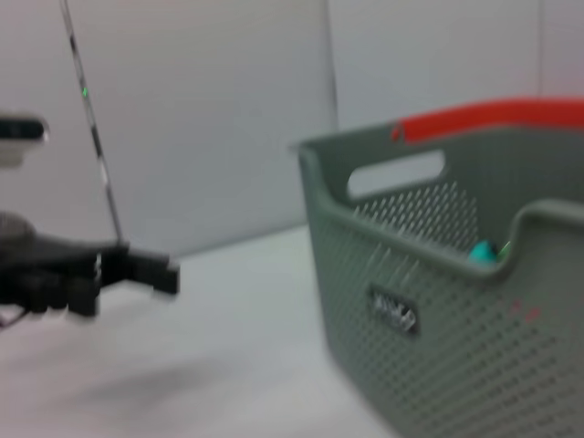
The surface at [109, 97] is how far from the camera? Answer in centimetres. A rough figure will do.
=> 78cm
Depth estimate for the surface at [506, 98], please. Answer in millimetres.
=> 595mm
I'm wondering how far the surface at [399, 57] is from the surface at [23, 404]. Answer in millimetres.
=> 591mm
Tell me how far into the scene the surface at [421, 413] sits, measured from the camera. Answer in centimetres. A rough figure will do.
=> 36cm
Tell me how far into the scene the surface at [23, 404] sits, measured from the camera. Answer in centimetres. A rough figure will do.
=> 52cm
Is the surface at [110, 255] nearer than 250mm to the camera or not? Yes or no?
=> no
